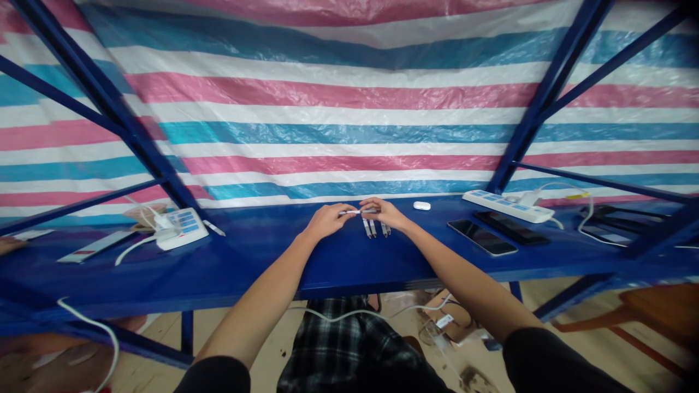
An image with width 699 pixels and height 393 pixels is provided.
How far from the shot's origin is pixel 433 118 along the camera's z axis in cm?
56.4

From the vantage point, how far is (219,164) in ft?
1.891

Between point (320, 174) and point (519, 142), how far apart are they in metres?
0.676

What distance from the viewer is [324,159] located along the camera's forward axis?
59.8 centimetres

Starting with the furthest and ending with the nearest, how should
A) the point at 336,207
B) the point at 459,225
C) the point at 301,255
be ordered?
the point at 459,225 → the point at 336,207 → the point at 301,255

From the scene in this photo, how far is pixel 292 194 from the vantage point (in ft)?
2.058

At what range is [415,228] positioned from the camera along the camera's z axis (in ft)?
1.241

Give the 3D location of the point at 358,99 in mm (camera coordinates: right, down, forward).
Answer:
(29, -390, 513)

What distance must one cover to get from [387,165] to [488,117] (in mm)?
357

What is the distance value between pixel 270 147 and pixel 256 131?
0.215ft

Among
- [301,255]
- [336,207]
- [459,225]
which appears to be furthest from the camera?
[459,225]

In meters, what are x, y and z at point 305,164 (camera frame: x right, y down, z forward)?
(-0.150, -0.150, 0.597)

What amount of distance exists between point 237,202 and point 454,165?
851 millimetres

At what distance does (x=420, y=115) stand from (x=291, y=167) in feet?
1.574

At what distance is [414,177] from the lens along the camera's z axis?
2.263 ft

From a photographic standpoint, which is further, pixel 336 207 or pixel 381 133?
pixel 381 133

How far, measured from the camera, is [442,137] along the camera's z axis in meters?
0.591

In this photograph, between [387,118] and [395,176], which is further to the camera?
[395,176]

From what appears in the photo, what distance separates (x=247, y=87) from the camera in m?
0.436

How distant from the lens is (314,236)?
1.235 ft

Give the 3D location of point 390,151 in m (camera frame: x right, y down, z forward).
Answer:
(0.150, -0.215, 0.613)

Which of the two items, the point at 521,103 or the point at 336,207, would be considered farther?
the point at 521,103

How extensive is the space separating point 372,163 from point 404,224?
0.343m
